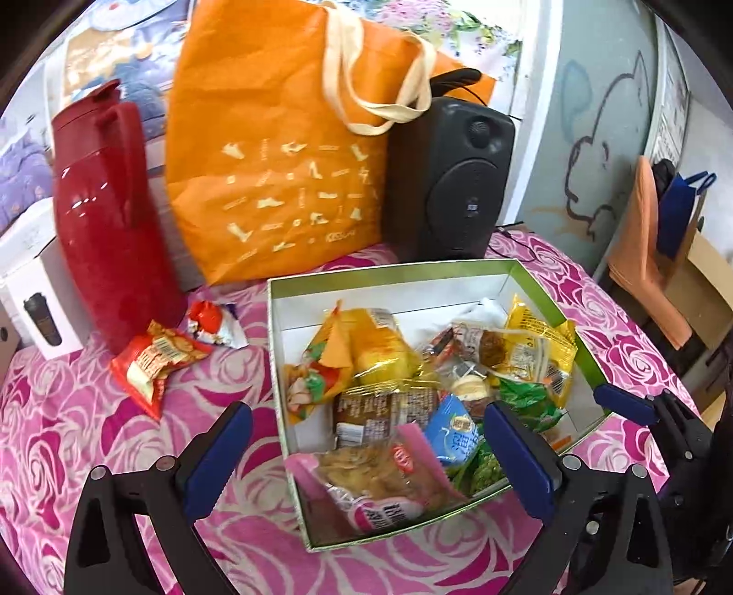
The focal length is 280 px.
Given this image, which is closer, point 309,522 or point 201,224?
point 309,522

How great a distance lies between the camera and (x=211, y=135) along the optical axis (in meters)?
0.18

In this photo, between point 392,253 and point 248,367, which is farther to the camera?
point 392,253

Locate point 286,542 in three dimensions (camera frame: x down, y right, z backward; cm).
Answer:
(15.7, -5.8, -14.9)

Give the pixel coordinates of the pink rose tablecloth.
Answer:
(92, 458)

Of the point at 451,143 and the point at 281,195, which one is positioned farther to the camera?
the point at 281,195

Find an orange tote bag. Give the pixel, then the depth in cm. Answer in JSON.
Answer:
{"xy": [284, 160], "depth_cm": 24.8}

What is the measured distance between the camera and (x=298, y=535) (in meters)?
0.15

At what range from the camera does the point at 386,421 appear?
197mm

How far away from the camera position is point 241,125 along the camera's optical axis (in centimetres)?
19.4

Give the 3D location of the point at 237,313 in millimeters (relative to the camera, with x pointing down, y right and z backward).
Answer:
(-9, -146, -292)

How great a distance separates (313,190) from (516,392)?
11.11 inches

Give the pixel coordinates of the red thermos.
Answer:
(110, 220)

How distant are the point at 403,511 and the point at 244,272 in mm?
269

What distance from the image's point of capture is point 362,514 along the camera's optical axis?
0.384 feet

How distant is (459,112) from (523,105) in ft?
0.96

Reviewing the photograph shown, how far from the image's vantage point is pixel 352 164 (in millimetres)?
295

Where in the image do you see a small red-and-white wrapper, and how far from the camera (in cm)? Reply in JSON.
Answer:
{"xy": [216, 323], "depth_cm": 24.3}

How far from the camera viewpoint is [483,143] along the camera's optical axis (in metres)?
0.24

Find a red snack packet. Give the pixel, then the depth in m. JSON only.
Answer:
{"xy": [154, 364], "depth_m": 0.193}

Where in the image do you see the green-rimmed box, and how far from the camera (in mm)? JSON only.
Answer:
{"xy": [394, 275], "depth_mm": 270}

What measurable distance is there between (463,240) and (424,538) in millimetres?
311

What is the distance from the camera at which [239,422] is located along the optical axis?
0.10 meters
